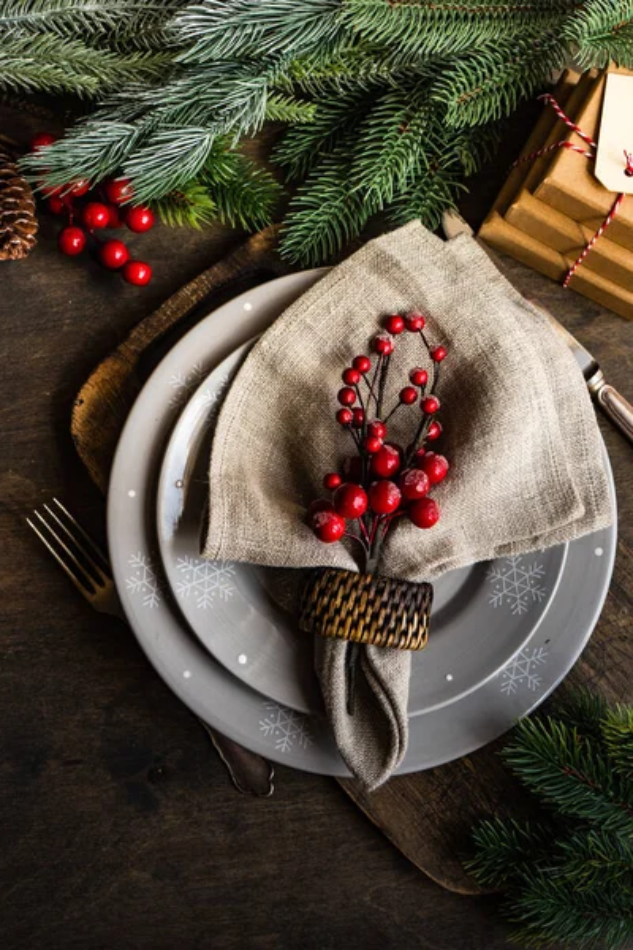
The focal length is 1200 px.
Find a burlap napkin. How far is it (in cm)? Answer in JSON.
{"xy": [485, 447], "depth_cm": 60.1}
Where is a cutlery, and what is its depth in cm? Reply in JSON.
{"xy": [109, 604], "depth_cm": 66.2}
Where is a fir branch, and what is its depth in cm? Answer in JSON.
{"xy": [496, 79], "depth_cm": 61.4}
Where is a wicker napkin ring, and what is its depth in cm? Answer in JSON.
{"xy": [366, 608], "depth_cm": 59.0}
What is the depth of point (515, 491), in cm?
61.2
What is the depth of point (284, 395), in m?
0.632
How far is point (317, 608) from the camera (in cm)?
59.4
